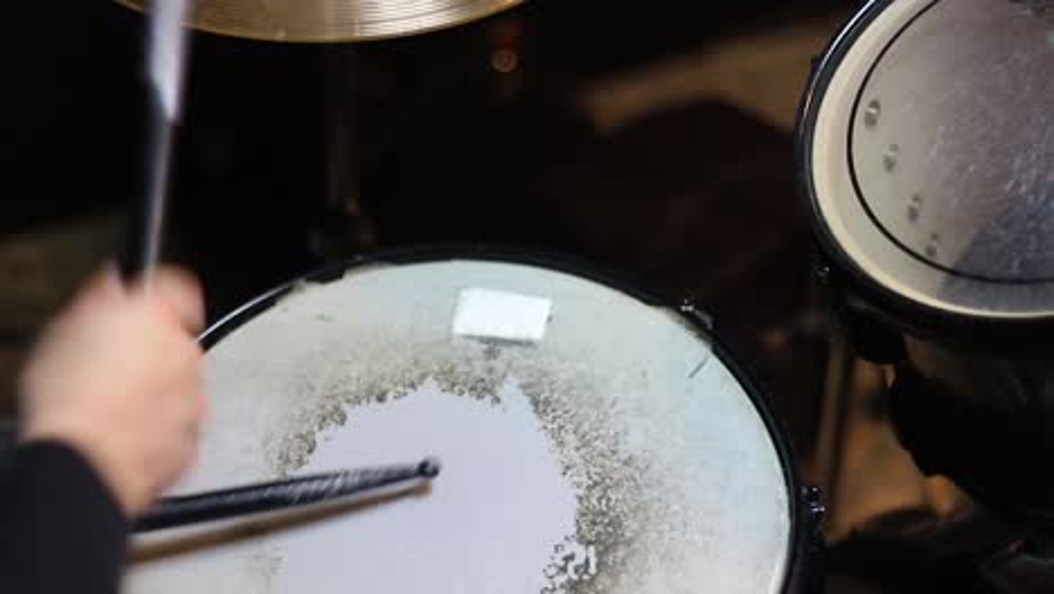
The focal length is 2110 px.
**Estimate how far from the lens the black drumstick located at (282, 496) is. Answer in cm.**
120.5

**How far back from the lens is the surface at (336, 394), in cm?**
130.6

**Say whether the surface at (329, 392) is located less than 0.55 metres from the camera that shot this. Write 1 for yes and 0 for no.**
0

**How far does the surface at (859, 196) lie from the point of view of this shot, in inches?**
50.6

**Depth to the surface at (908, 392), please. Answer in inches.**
51.9

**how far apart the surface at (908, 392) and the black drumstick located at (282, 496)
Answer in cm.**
39.8

